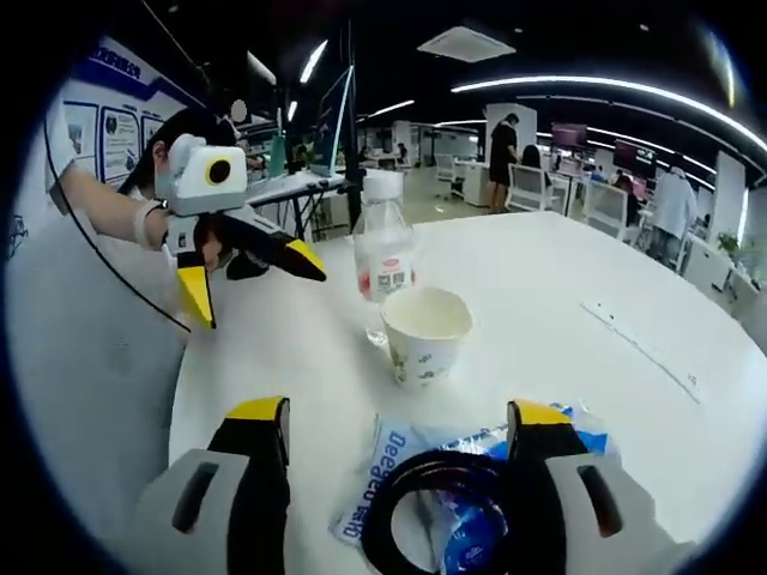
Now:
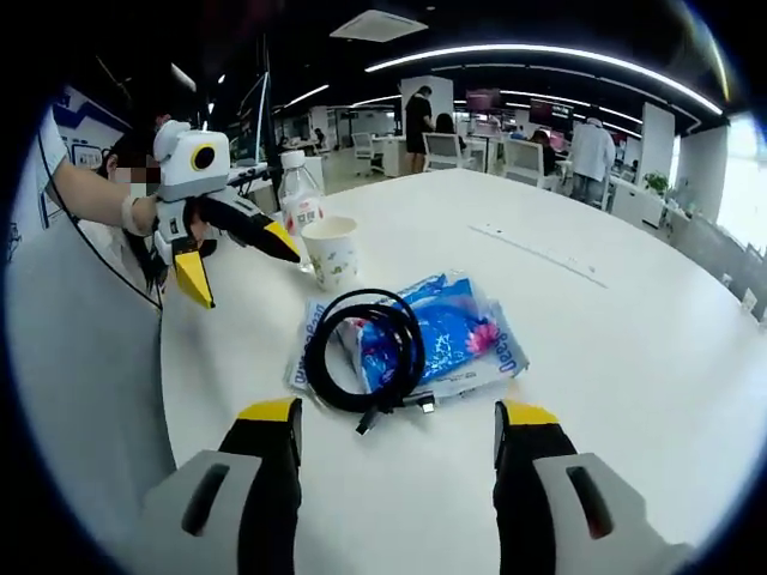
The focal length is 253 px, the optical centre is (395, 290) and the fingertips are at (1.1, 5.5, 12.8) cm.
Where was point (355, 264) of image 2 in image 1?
[453, 365]
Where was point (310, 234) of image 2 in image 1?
[401, 324]
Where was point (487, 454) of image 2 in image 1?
out of view
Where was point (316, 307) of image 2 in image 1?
[390, 435]
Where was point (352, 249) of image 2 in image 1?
[454, 352]
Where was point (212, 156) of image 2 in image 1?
[228, 170]
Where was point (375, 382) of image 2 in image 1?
[455, 562]
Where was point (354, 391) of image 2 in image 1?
[421, 564]
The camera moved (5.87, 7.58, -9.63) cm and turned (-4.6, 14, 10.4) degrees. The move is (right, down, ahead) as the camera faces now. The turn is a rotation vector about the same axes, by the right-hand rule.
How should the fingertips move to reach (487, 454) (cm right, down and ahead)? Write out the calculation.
Match in image 1: out of view, so can't triangulate
Depth ~ 15.2 cm
Right of the camera ~ 6.9 cm
Down from the camera ~ 12.4 cm
Offset = (right, down, depth) - fingertips = (6.9, 12.4, 15.2) - (1.1, 5.5, 12.8) = (5.8, 6.9, 2.4) cm
Between the fingers? no
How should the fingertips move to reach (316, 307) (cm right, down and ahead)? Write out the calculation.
Match in image 1: (390, 435)
Lens distortion: too large to triangulate
Depth ~ 26.1 cm
Right of the camera ~ -8.4 cm
Down from the camera ~ 1.8 cm
Offset = (right, down, depth) - fingertips = (-8.4, 1.8, 26.1) - (1.1, 5.5, 12.8) = (-9.5, -3.7, 13.3) cm
Between the fingers? no
